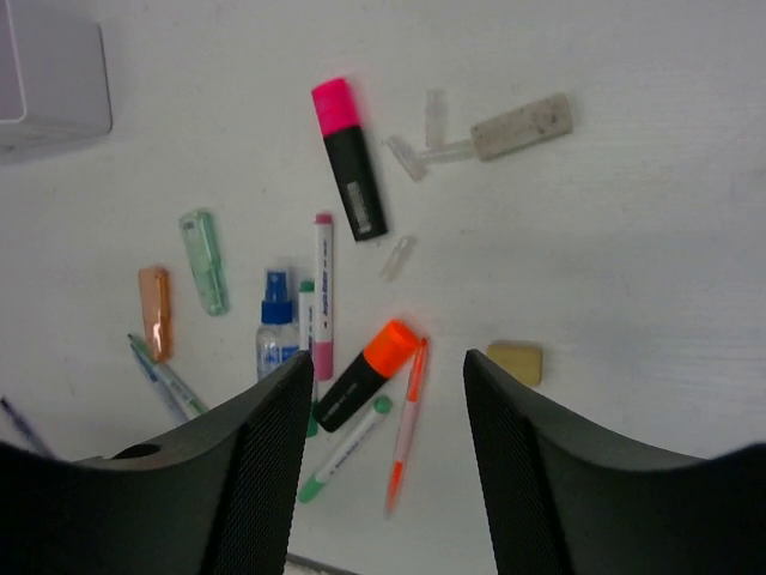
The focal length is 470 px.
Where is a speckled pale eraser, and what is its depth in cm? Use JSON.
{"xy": [541, 120], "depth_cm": 25.5}
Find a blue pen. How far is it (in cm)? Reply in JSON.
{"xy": [19, 422], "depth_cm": 55.6}
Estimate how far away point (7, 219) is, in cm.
50.1
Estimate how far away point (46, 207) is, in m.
0.470
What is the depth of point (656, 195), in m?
0.247
